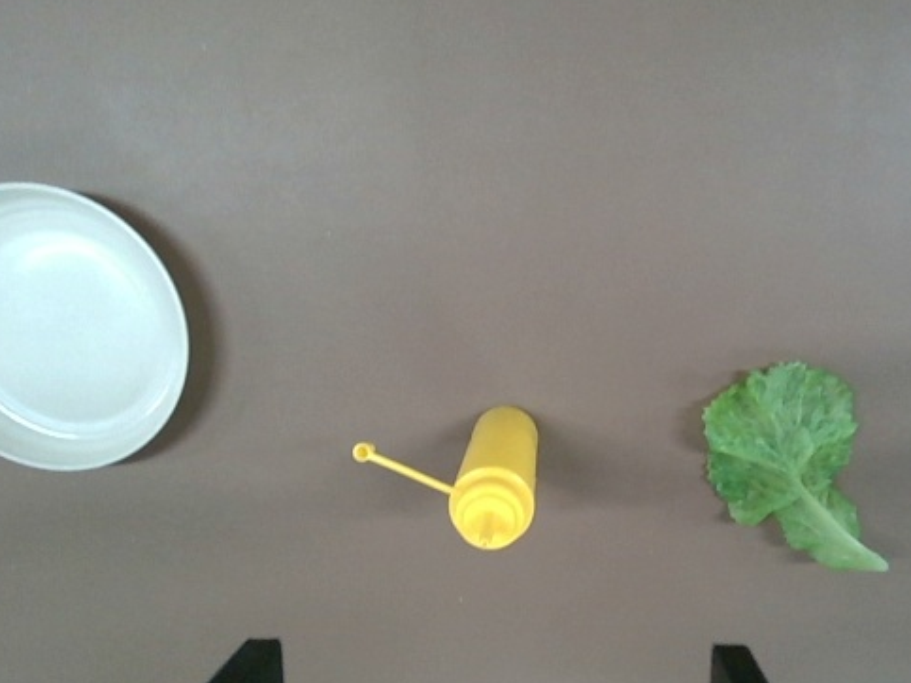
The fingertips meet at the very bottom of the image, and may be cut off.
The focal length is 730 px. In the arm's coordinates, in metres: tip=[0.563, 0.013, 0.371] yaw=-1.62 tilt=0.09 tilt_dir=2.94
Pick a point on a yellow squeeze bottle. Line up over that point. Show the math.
Yellow squeeze bottle: at (491, 504)
Spot straight below the gripper: (538, 374)
Offset right in the picture: about -0.023 m
Offset up in the picture: about -0.044 m
Picture right, in the arm's axes = (cos(yaw), sin(yaw)) = (cos(-1.62), sin(-1.62)) = (-0.049, -0.999)
Picture up, in the arm's axes = (-sin(yaw), cos(yaw)) = (0.999, -0.049)
Move = offset right * picture right + offset up * picture up = -0.023 * (-0.049, -0.999) + (-0.044) * (0.999, -0.049) = (-0.043, 0.025) m
Goal = tip + move = (0.563, 0.013) + (-0.043, 0.025) = (0.520, 0.038) m
Length of the move = sqrt((-0.043)^2 + 0.025^2) = 0.050 m
Already lined up (within 0.02 m)? 0.050 >= 0.02, so no
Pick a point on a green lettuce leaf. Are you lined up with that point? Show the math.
Green lettuce leaf: at (779, 425)
Spot straight below the gripper: (538, 374)
Offset right in the picture: about 0.171 m
Offset up in the picture: about -0.036 m
Picture right, in the arm's axes = (cos(yaw), sin(yaw)) = (cos(-1.62), sin(-1.62)) = (-0.049, -0.999)
Picture up, in the arm's axes = (-sin(yaw), cos(yaw)) = (0.999, -0.049)
Move = offset right * picture right + offset up * picture up = 0.171 * (-0.049, -0.999) + (-0.036) * (0.999, -0.049) = (-0.044, -0.169) m
Goal = tip + move = (0.563, 0.013) + (-0.044, -0.169) = (0.519, -0.156) m
Length of the move = sqrt((-0.044)^2 + (-0.169)^2) = 0.175 m
Lined up (within 0.02 m)? 0.175 >= 0.02, so no
